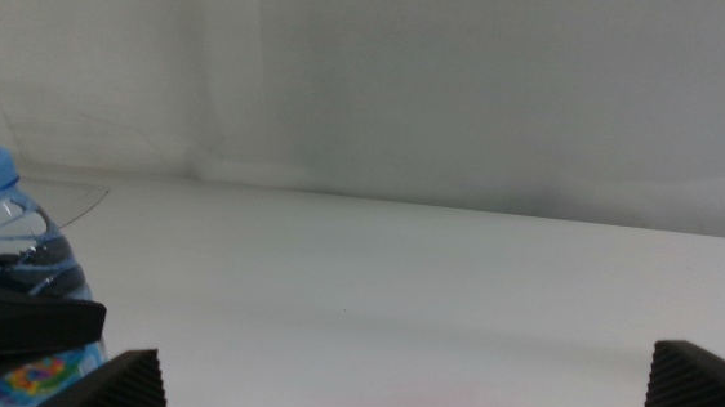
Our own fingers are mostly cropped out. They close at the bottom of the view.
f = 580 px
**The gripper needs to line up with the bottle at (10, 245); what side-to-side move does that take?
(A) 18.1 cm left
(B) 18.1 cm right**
(A) 18.1 cm left

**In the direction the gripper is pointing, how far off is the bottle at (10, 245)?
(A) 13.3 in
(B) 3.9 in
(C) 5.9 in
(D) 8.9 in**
(C) 5.9 in

